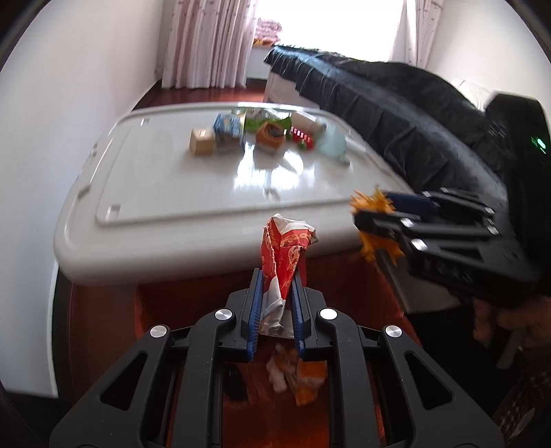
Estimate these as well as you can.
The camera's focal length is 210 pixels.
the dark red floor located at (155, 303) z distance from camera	23.5 cm
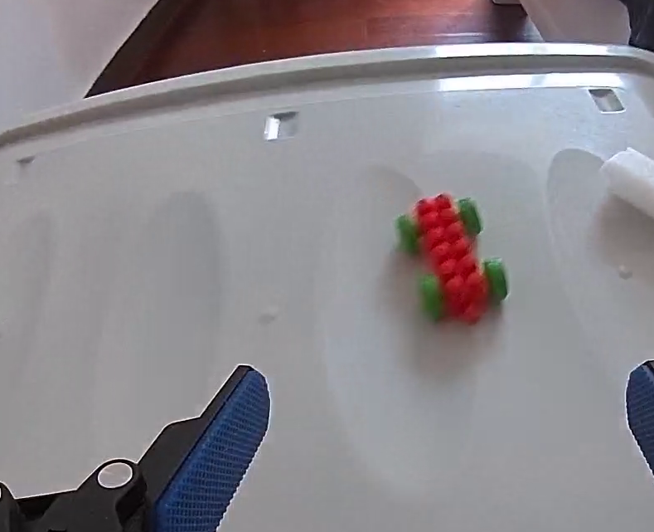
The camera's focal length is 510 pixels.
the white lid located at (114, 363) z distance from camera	23.6 cm
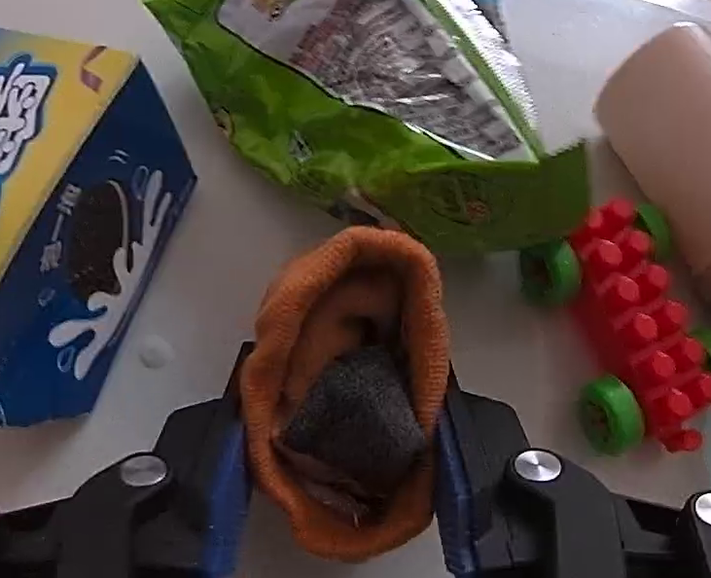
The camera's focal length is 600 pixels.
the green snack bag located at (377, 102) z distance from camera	12.0 cm
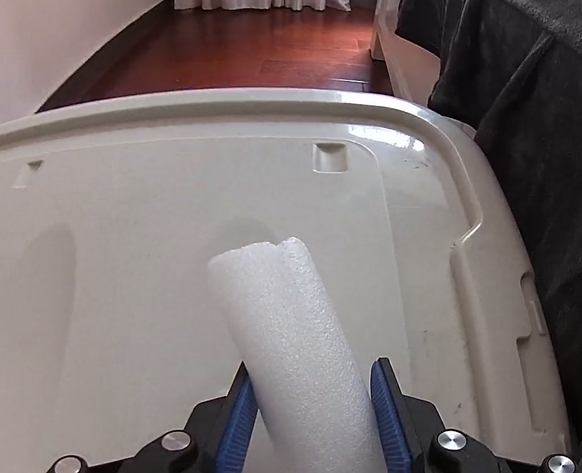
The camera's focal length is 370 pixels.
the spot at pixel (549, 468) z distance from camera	5.3 cm
